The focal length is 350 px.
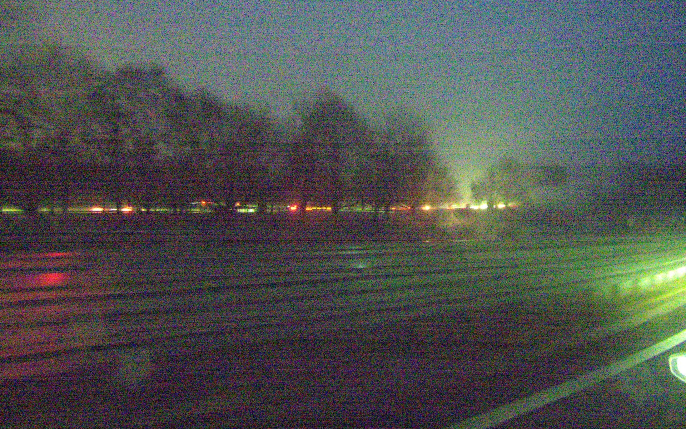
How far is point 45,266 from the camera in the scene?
2190 mm

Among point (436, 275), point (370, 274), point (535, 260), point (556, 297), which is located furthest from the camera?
point (556, 297)

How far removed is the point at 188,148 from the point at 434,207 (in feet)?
66.3

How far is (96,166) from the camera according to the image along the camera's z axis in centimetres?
2398

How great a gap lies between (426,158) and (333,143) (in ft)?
32.2

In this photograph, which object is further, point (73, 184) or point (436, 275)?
point (73, 184)

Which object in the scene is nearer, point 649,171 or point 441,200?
point 441,200

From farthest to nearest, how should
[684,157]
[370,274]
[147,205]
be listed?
[684,157]
[147,205]
[370,274]

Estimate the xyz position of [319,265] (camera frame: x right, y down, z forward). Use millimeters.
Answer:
(-221, 390, 2970)

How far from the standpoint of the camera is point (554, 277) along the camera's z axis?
493 cm

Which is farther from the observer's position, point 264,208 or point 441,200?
point 264,208

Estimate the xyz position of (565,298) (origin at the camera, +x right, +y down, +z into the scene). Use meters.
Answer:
(3.46, 1.23, 5.54)

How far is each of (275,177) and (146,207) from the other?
11.4m

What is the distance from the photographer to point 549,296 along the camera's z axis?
19.1ft

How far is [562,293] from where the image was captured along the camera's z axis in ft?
19.5

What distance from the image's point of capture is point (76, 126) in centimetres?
2194

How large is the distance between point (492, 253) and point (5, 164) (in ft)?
101

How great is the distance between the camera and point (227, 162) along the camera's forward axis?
2700 cm

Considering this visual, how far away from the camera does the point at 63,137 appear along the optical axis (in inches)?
898

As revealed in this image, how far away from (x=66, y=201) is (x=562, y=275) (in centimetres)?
5334

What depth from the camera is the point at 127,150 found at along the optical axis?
22.9 m

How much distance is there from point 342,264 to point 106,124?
25.0 m

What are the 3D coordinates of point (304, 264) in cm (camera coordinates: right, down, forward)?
(-34, 37, 290)
